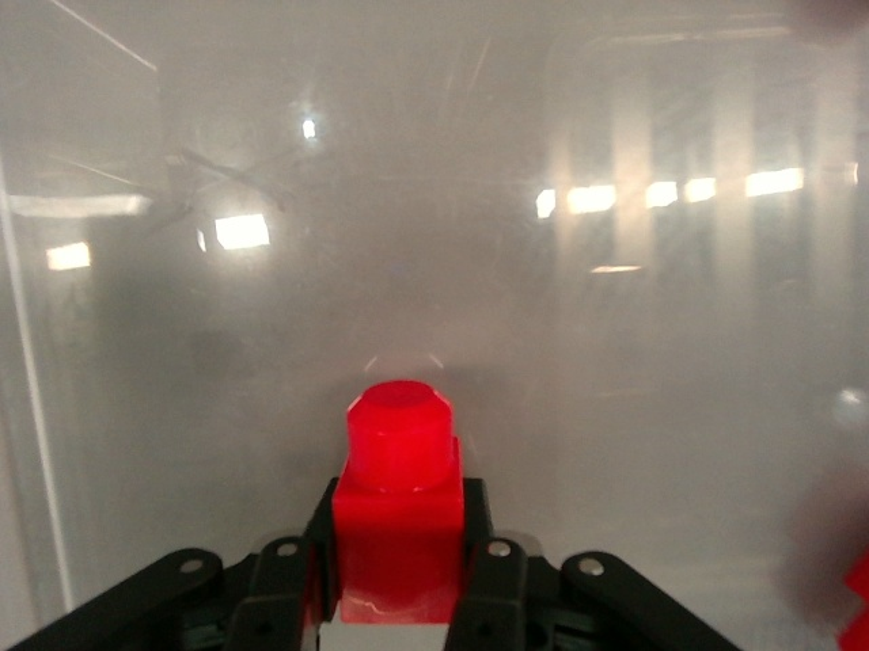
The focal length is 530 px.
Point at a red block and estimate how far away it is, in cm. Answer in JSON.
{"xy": [397, 475], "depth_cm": 12.6}
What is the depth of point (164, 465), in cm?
16.2
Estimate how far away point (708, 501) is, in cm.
17.0
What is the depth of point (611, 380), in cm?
16.2
